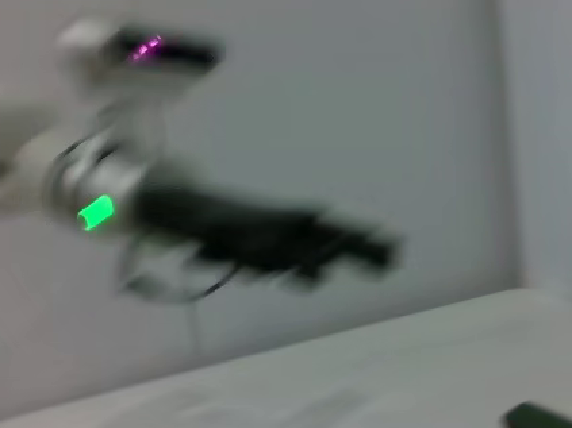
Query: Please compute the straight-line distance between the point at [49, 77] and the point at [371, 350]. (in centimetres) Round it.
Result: 39
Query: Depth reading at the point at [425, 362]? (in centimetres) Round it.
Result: 74
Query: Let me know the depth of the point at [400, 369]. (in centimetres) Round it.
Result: 73
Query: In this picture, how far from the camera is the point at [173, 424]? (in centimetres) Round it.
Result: 68
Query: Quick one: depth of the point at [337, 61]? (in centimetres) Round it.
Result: 81
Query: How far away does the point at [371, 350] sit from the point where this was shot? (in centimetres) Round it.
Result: 79
